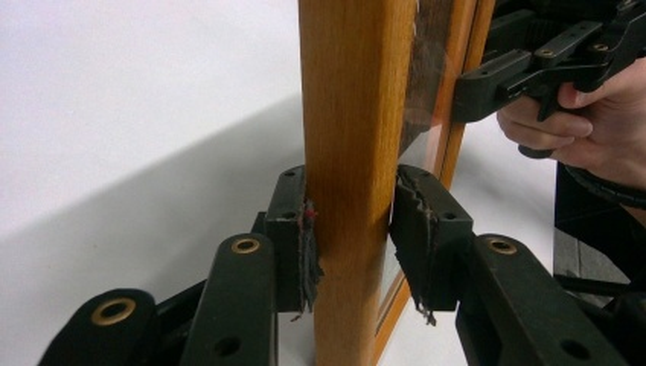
Which would the camera see as farther away: point (25, 46) or the wooden rail at (354, 115)? Answer: point (25, 46)
Please report how much more distance separates the camera from point (192, 51) than from point (20, 41). (in cm) Number only. Answer: 6.1
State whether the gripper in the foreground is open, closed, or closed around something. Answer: Closed around something
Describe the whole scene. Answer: A black gripper in the foreground has its two worn jaws on either side of the edge of a wooden frame that has a clear panel. At the upper right, a person's hand holds another black gripper device near the frame. The surface behind is plain white with a broad shadow across it.
Is it the case that point (163, 317) is closer to the camera than point (239, 34)? (yes/no) Answer: Yes.
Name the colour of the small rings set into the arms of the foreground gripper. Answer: Gold or brass
